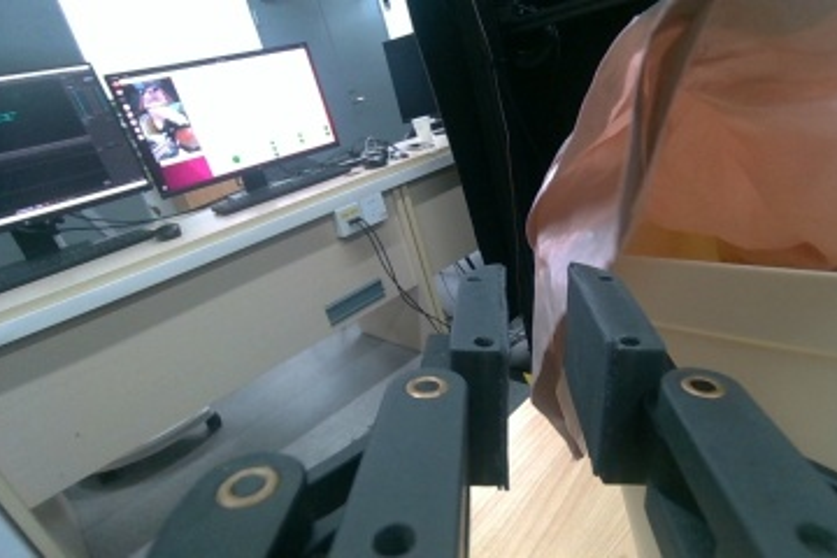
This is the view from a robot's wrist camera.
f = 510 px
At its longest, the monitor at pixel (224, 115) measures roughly 0.60m.
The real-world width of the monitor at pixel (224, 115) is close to 0.34m.
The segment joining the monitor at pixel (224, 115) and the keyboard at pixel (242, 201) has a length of 0.29m.
